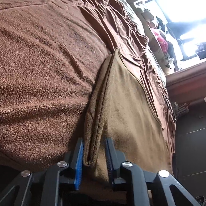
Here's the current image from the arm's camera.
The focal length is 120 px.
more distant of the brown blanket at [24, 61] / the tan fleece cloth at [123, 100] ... the tan fleece cloth
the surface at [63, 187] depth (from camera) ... 6.0 centimetres
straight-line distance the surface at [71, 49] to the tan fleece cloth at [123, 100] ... 14.3 centimetres
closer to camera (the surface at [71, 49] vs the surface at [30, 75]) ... the surface at [30, 75]
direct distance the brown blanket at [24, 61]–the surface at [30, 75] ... 1.9 centimetres
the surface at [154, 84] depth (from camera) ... 75.6 centimetres
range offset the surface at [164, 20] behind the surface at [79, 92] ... 161.0 centimetres
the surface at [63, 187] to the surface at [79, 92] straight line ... 12.5 centimetres
